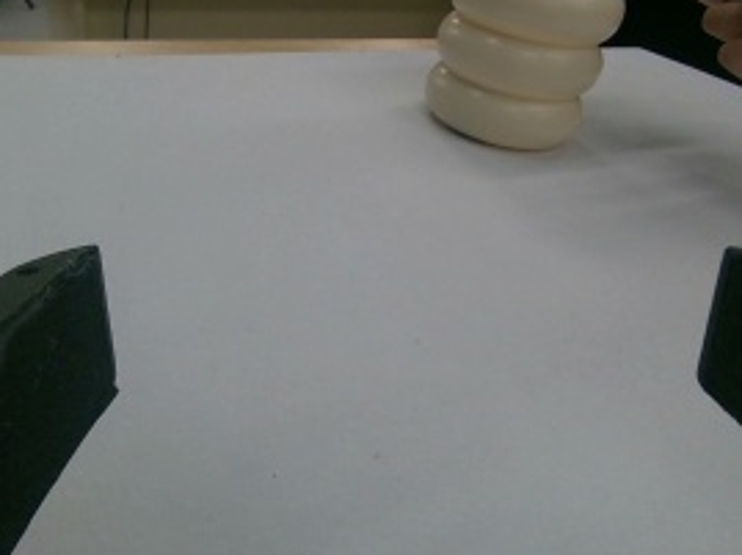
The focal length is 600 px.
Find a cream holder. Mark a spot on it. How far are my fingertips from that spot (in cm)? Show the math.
Where the fingertips would meet: at (395, 267), depth ≈ 11.2 cm
Cream holder: at (530, 23), depth ≈ 33.3 cm
Forward = object depth - fingertip depth = 33.3 - 11.2 = 22.1 cm
Right of the fingertips ≈ 9.5 cm
Down from the fingertips ≈ -13.2 cm
Total distance = √(forward² + right² + down²) = √(22.1² + 9.5² + (-13.2)²) = 27.4 cm
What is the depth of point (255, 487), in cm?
15.8
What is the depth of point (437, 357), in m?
0.209
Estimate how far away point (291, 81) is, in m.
0.422
